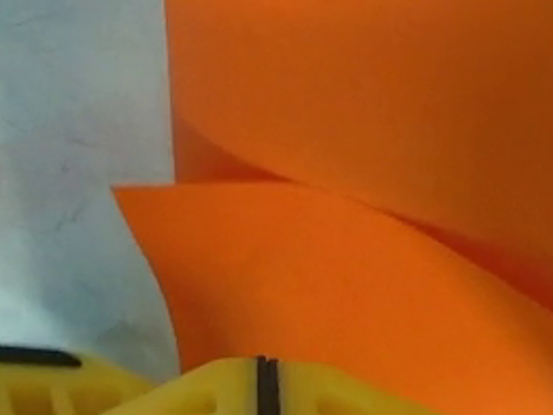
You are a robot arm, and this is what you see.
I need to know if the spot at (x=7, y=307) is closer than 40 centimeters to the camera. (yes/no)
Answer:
yes
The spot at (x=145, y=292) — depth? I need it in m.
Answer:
About 0.172 meters from the camera.
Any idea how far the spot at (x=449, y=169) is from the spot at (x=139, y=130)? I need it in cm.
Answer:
Just about 6.6 centimeters.
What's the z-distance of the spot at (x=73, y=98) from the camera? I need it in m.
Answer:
Somewhere near 0.163 meters.
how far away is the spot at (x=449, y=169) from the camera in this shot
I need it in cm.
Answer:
Maybe 10.5 centimeters.
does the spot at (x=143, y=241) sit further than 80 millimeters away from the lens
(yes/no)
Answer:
yes
